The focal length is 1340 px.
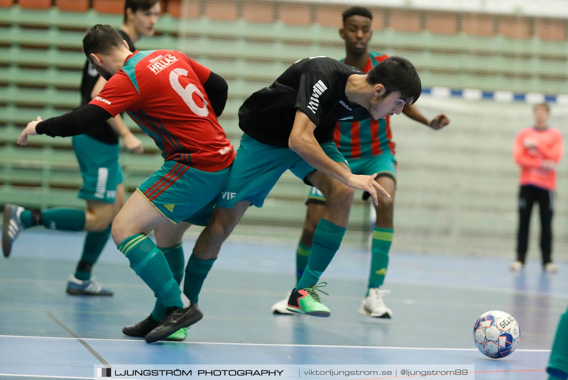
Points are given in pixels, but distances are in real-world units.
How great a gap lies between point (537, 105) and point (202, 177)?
11056 mm

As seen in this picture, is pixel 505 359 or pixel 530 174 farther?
pixel 530 174

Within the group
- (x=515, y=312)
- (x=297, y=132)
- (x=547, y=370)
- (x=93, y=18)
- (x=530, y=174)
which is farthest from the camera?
(x=93, y=18)

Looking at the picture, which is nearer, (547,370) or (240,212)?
(547,370)

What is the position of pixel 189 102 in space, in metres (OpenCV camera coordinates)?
(-0.44, -0.41, 6.26)

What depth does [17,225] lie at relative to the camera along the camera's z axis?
859 cm

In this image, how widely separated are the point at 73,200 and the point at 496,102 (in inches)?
261

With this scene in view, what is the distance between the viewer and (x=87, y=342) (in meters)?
5.98

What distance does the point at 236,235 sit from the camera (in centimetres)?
2062

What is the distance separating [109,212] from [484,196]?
12219mm

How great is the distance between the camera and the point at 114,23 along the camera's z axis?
66.5 ft

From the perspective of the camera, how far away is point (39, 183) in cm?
2061

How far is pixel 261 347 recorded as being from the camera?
6223mm

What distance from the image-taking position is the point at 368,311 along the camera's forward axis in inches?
332

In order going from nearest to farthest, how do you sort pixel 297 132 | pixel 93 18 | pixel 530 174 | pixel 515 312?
pixel 297 132 → pixel 515 312 → pixel 530 174 → pixel 93 18

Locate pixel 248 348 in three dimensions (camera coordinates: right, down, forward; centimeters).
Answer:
(-16, 73, 613)

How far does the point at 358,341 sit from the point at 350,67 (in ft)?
4.68

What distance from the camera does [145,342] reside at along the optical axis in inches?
244

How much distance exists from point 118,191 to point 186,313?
3.49m

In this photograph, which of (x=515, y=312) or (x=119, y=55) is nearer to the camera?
(x=119, y=55)

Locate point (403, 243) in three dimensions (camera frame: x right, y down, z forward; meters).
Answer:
(1.83, 0.83, 20.61)

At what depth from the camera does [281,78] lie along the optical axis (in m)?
6.60

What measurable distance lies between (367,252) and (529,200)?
306 cm
